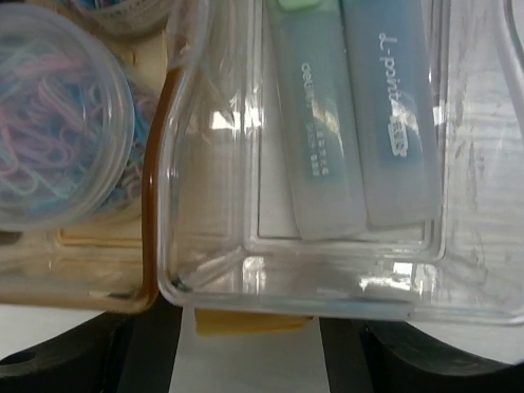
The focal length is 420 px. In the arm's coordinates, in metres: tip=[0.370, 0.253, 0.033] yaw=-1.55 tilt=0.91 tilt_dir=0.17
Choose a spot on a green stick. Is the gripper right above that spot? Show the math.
Green stick: at (310, 97)
Spot straight below the gripper: (253, 279)
Gap right in the image ≈ 0.023 m
Gap up in the image ≈ 0.059 m
Image right, in the arm's axes = (cos(yaw), sin(yaw)) = (cos(-1.55), sin(-1.55)) = (0.021, -1.000)
Image up, in the arm's axes = (-sin(yaw), cos(yaw)) = (1.000, 0.021)
Move = gap right × image right + gap up × image up = 0.023 × (0.021, -1.000) + 0.059 × (1.000, 0.021) = (0.059, -0.022) m
Target = tip + move = (0.370, 0.253) + (0.059, -0.022) = (0.429, 0.231) m
Length of the move = √(0.059² + (-0.022)²) = 0.063 m
Lined up (within 0.02 m)? 0.063 ≥ 0.02, so no
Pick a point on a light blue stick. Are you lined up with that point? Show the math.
Light blue stick: at (389, 87)
Spot straight below the gripper: (253, 279)
Gap right in the image ≈ 0.048 m
Gap up in the image ≈ 0.061 m
Image right, in the arm's axes = (cos(yaw), sin(yaw)) = (cos(-1.55), sin(-1.55)) = (0.021, -1.000)
Image up, in the arm's axes = (-sin(yaw), cos(yaw)) = (1.000, 0.021)
Move = gap right × image right + gap up × image up = 0.048 × (0.021, -1.000) + 0.061 × (1.000, 0.021) = (0.062, -0.047) m
Target = tip + move = (0.370, 0.253) + (0.062, -0.047) = (0.432, 0.206) m
Length of the move = √(0.062² + (-0.047)²) = 0.078 m
Lined up (within 0.02 m)? 0.078 ≥ 0.02, so no
